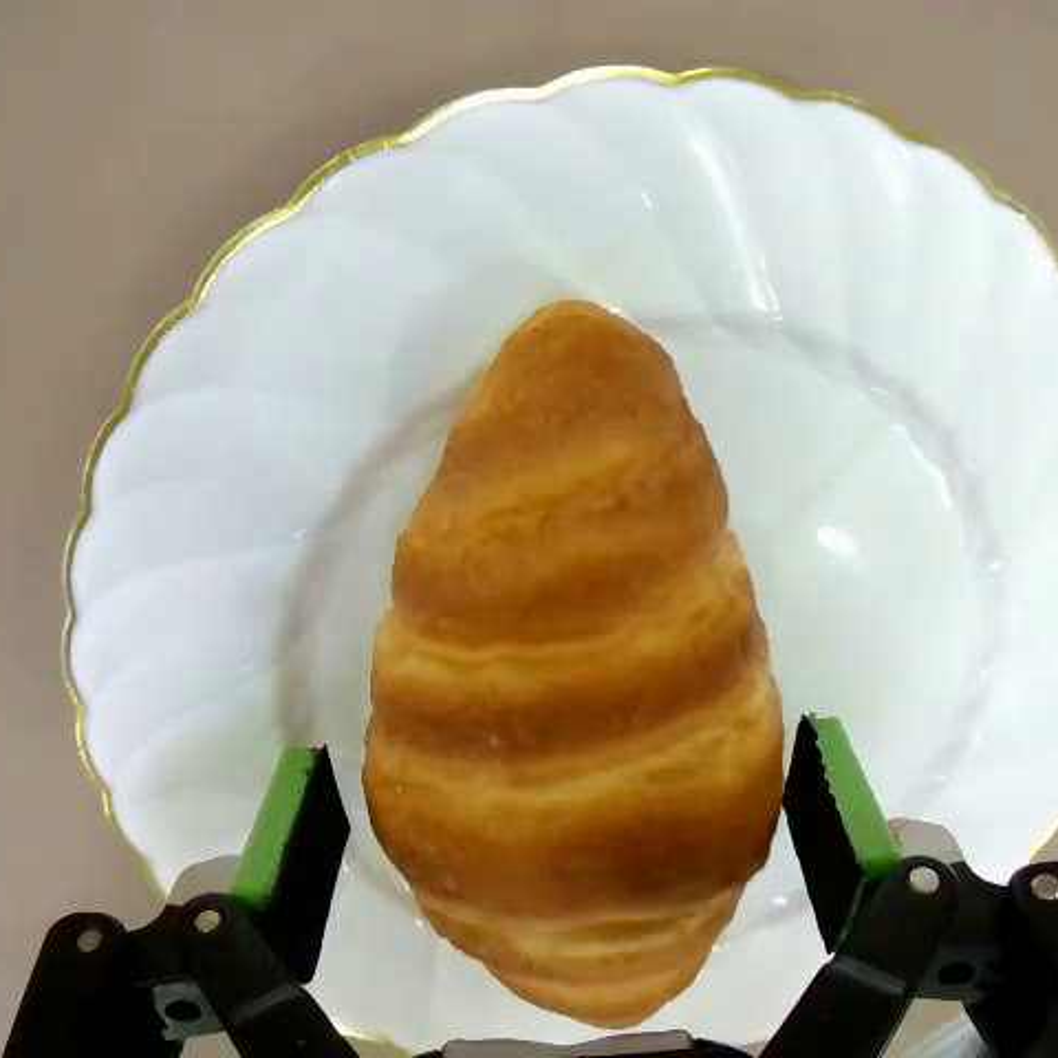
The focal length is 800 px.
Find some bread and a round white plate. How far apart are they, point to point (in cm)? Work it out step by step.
Bread: at (571, 770), depth ~ 10.5 cm
Round white plate: at (909, 391), depth ~ 12.4 cm
Gap in the image plane ~ 8.3 cm
Depth gap = 12.4 - 10.5 = 1.9 cm
Total distance = sqrt(gap in the image plane**2 + depth gap**2) = sqrt(8.3**2 + 1.9**2) = 8.5 cm
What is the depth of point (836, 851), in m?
0.105
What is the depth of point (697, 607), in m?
0.109
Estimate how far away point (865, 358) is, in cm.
12.2
